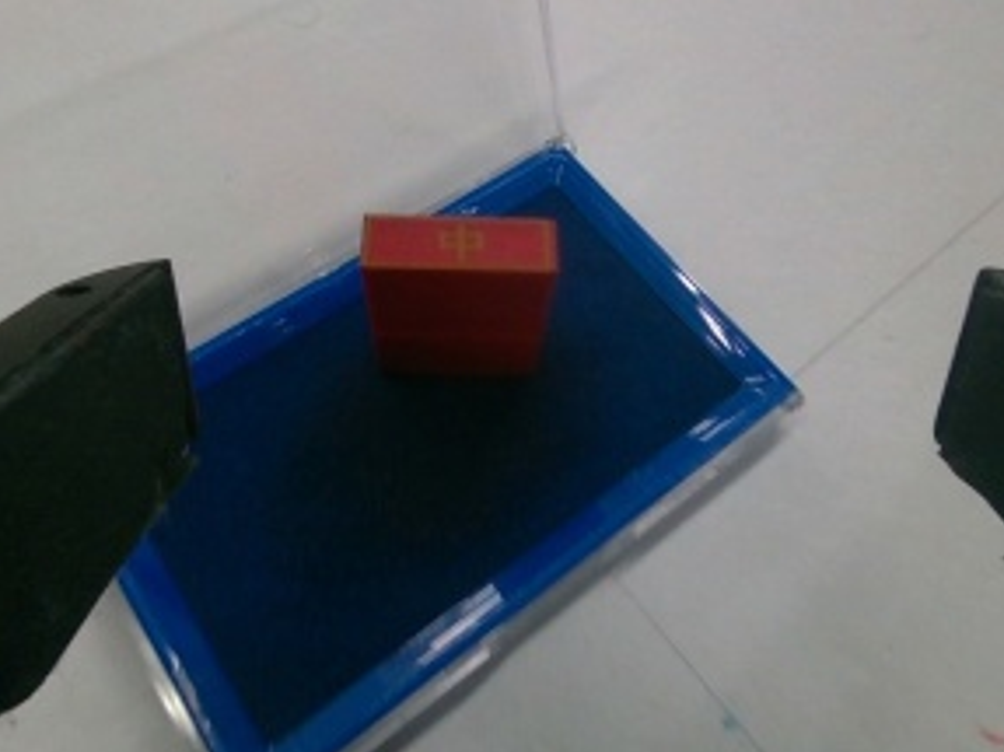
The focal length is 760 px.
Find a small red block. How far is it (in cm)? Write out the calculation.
Position in the image: (460, 295)
Edges: (365, 295), (554, 295)
Size in pixels = 554 − 365 = 189 px
Actual size ≈ 3.4 cm
Distance from the camera = focal length × actual size ÷ size in pixels = 760 × 3.4 ÷ 189 = 13.7 cm
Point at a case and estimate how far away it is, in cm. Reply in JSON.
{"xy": [596, 533], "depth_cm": 14.7}
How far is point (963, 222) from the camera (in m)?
0.207
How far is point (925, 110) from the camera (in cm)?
22.4
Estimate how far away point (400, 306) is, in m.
0.140
